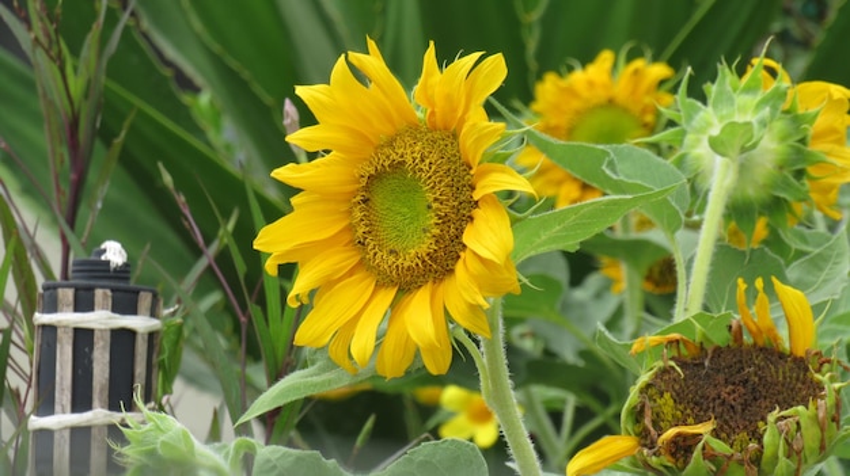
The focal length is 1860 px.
Operator: Is the large sunflower head at <395, 213> small enough across to fit a 7 cm opening?
Options: Yes | No
Robot: No
Operator: Let's figure out how wide the plant stem in background at <709, 232> is.
Robot: 1.1 cm
Operator: how long the white rope at <98, 320> in real life
Options: 2.5 cm | 7.5 cm | 4.3 cm
Robot: 7.5 cm
Operator: Using depth, how far is the large sunflower head at <395, 213> from the white rope at <98, 320>?
Options: 9.7 cm | 18.7 cm
Robot: 18.7 cm
Operator: Could you tell me how far apart the plant stem in background at <709, 232> and the green leaf at <575, 223> really are?
Options: 7.0 cm | 9.9 cm | 14.1 cm | 20.1 cm
Robot: 20.1 cm
